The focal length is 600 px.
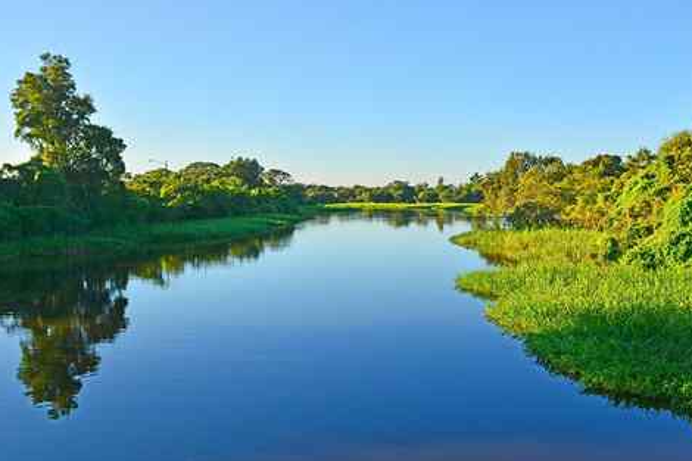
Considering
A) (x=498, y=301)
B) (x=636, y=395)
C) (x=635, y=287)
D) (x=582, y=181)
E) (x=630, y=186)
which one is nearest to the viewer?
(x=636, y=395)

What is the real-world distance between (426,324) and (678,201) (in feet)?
43.8

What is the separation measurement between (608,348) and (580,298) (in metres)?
4.88

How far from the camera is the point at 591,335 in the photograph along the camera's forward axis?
685 inches

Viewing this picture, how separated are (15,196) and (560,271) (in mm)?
42691

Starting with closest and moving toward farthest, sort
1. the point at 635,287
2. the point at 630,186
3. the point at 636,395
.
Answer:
the point at 636,395
the point at 635,287
the point at 630,186

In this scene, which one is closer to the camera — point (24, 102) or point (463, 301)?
point (463, 301)

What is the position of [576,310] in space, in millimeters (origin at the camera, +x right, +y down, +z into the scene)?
(7703, 2654, 19685)

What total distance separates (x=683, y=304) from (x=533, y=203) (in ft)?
133

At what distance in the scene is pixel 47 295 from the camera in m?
30.9

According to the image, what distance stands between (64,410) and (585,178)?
47822mm

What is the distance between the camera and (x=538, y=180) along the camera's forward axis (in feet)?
192

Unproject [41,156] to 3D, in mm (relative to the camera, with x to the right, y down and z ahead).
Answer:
(-27496, -6687, 54856)

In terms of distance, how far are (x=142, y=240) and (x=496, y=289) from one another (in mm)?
39181

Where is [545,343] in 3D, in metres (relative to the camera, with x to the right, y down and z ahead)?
(6.13, 3.47, 18.13)

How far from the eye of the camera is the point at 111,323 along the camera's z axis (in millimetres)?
25121

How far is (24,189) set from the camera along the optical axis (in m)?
49.2

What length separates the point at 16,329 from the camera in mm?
23824

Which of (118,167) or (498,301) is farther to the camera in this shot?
(118,167)

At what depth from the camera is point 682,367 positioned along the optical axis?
14.3 m

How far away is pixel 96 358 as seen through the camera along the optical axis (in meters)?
19.8

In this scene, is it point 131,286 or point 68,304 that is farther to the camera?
point 131,286

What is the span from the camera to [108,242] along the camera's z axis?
52.3m
